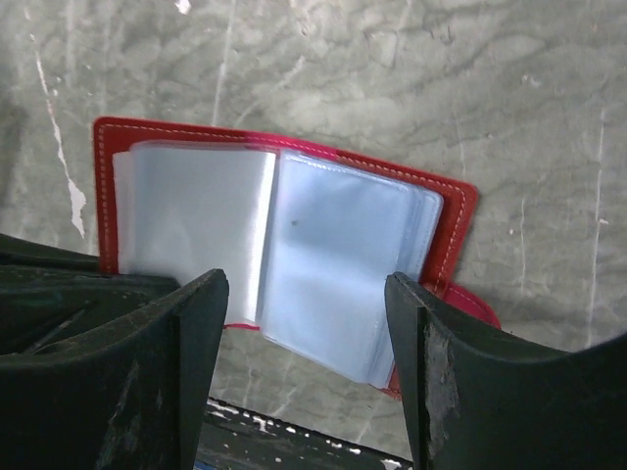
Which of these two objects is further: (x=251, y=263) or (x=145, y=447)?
(x=251, y=263)

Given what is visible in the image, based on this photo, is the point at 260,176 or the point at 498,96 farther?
the point at 260,176

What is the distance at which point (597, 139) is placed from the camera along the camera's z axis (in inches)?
4.88

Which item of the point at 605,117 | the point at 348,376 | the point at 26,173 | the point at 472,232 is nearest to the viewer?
the point at 605,117

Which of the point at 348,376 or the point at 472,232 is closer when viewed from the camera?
the point at 472,232

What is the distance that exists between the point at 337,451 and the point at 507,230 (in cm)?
15.4

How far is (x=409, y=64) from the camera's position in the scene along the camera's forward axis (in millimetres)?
142

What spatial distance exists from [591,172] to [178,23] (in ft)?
0.598

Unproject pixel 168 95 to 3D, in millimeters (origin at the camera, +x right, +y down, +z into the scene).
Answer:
(-77, -69, 193)

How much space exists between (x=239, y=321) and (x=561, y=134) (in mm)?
165

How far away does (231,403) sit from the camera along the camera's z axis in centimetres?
24.2

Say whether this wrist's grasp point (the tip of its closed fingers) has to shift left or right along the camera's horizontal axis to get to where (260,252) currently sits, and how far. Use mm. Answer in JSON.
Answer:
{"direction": "left", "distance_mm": 26}

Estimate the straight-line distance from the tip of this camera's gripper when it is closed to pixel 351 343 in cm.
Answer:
4.7

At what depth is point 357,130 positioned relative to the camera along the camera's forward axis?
0.157 m

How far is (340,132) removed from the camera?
0.527 ft

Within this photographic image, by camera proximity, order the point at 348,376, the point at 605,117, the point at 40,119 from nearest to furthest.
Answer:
1. the point at 605,117
2. the point at 348,376
3. the point at 40,119

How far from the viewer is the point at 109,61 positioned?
203mm

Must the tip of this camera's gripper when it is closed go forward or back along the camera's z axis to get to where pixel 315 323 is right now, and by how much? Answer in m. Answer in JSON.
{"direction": "forward", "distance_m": 0.033}

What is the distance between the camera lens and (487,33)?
128mm

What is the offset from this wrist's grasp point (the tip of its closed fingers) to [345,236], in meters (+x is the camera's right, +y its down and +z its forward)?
(0.013, -0.015, 0.012)

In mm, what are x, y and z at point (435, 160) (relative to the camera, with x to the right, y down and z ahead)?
(44, -28, 147)

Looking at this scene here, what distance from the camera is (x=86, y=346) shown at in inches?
3.07

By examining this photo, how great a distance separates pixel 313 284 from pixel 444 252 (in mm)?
59

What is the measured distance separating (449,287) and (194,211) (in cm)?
11.3

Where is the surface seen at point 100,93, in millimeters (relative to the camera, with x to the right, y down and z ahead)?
(-123, -77, 213)

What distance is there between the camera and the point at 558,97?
0.411 ft

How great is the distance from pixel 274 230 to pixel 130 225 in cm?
6.2
